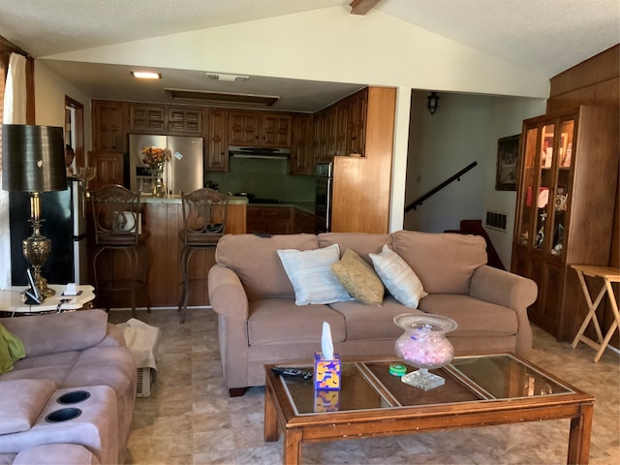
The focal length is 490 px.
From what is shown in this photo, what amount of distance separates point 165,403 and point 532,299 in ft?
8.03

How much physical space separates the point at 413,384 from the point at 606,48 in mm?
3543

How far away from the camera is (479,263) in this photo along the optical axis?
3.76 m

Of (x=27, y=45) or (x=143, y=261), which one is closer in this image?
(x=27, y=45)

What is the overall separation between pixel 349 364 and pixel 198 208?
244 cm

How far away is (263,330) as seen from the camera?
112 inches

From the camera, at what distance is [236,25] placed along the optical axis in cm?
435

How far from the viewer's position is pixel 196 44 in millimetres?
4312

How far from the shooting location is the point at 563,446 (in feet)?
8.18

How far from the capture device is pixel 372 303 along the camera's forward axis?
3143 mm

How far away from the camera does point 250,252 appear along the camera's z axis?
3.38 meters

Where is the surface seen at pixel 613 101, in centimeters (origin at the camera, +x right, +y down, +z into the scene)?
(249, -107, 402)

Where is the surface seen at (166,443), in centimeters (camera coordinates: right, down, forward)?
(-70, 103, 240)

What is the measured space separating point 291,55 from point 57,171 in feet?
8.14

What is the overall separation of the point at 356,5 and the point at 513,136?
253 centimetres

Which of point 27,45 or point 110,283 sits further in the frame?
point 110,283

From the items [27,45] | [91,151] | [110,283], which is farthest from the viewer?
[91,151]

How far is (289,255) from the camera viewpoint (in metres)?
3.34

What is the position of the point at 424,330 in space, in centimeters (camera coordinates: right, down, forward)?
(51, 44, 220)

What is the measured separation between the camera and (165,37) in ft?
13.9

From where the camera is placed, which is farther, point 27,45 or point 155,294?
point 155,294

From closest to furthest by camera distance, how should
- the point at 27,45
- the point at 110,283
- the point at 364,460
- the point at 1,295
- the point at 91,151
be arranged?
1. the point at 364,460
2. the point at 1,295
3. the point at 27,45
4. the point at 110,283
5. the point at 91,151

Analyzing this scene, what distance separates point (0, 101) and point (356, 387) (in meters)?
3.09
